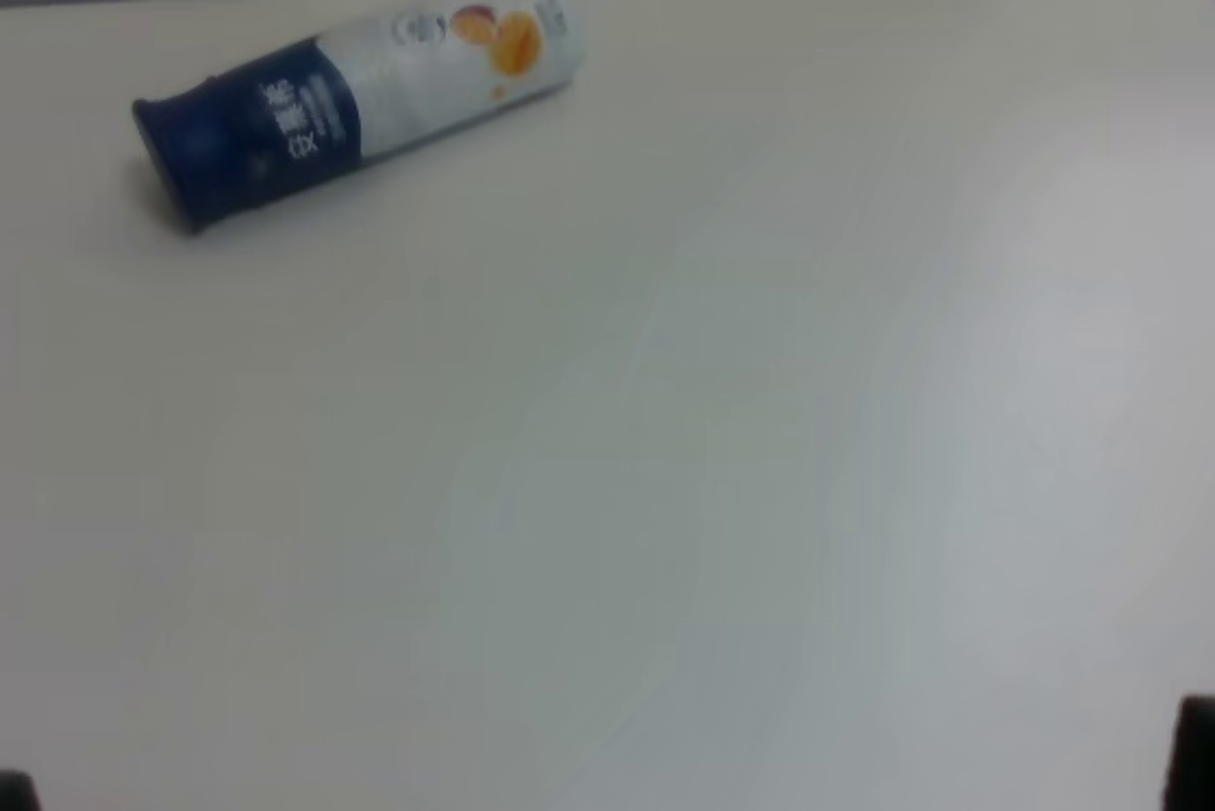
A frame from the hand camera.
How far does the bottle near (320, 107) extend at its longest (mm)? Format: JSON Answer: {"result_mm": 168}
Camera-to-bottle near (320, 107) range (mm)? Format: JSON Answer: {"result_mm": 497}
